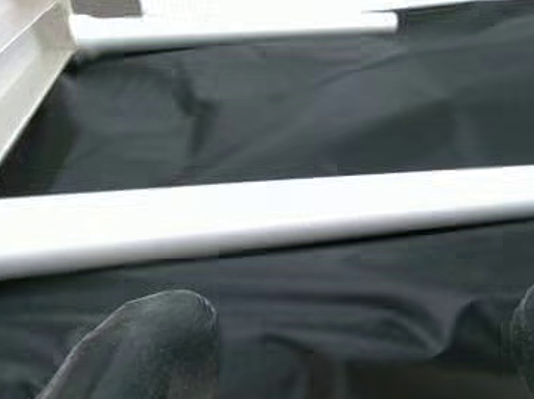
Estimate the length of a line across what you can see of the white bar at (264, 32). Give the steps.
True span ≈ 35.3 cm
Edges: (73, 34), (392, 31)
Apparent span = √((392 - 73)² + (34 - 31)²) = 319 px
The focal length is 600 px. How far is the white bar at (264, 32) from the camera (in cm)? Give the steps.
Depth = focal length · true span / apparent span = 600 · 35.3 / 319 = 66.4 cm
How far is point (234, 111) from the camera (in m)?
0.480
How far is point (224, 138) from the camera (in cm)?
43.2
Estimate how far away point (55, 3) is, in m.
0.604
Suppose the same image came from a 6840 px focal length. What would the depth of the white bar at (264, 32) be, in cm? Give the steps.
Depth = focal length · true span / apparent span = 6840 · 35.3 / 319 = 756.9 cm
